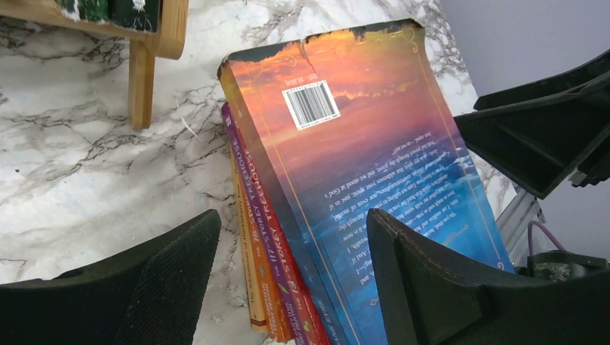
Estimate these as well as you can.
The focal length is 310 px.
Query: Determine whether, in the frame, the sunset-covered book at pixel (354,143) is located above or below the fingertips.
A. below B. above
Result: B.
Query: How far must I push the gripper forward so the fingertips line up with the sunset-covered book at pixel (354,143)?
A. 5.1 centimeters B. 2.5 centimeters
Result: A.
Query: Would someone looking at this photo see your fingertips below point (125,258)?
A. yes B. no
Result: B.
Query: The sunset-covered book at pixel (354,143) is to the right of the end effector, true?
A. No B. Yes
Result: B.
